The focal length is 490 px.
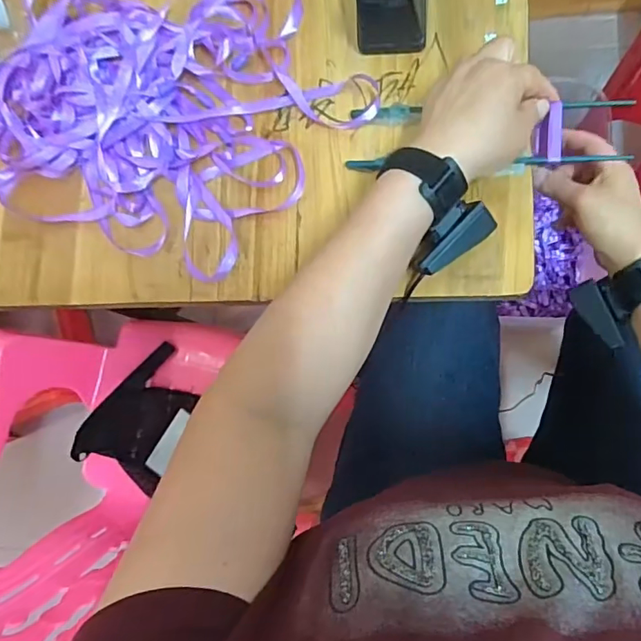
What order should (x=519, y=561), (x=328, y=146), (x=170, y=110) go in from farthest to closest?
(x=170, y=110), (x=328, y=146), (x=519, y=561)

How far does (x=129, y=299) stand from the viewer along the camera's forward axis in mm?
477

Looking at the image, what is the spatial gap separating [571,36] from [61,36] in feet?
3.84

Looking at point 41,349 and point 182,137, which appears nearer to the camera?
point 182,137

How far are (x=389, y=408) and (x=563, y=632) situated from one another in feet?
1.13

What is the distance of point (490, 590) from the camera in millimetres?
211

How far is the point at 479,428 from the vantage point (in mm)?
540

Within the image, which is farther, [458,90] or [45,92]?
[45,92]

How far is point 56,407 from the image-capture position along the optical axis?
1.28 meters

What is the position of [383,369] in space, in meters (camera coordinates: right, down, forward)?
(0.076, 0.058, 0.541)

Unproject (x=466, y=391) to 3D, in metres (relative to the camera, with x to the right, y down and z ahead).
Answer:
(0.175, 0.085, 0.546)

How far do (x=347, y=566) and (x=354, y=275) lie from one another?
18.4 centimetres

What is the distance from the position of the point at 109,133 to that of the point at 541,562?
0.49m

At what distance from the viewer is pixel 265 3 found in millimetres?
501

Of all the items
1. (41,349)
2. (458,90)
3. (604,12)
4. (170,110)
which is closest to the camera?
(458,90)

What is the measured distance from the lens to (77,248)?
0.51 meters

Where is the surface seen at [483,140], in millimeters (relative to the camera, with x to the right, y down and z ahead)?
(123, -129, 357)

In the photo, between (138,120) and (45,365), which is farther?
(45,365)

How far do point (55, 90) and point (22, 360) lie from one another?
47.2cm

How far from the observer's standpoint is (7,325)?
121.0 cm

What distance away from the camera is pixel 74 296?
0.51 meters

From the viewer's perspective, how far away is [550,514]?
246 millimetres

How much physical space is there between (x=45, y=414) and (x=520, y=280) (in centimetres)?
121.3
